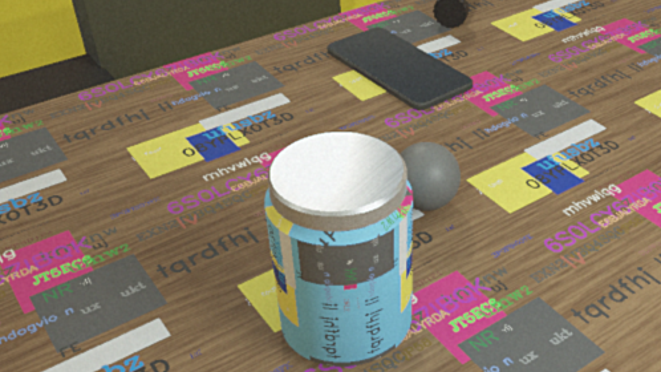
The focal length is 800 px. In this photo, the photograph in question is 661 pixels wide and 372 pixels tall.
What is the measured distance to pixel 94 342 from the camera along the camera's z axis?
54.4 centimetres

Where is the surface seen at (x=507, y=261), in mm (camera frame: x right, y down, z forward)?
(130, 55, 579)

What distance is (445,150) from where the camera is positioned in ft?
2.00

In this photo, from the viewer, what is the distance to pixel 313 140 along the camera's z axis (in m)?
0.49

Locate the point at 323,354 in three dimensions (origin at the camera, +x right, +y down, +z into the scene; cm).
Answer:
(-0.4, 10.4, 50.1)

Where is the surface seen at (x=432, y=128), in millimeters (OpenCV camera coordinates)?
(93, -53, 724)

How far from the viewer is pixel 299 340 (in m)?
0.51

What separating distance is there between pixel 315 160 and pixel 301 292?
3.09 inches

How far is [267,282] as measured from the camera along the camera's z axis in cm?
57.8

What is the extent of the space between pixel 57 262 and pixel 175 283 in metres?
0.09

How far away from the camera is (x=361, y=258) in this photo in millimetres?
451

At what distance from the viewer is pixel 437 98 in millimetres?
750

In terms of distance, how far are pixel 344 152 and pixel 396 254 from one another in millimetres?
68

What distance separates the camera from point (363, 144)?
1.589ft

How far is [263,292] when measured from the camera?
570mm

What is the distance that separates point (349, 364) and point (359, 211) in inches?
4.68
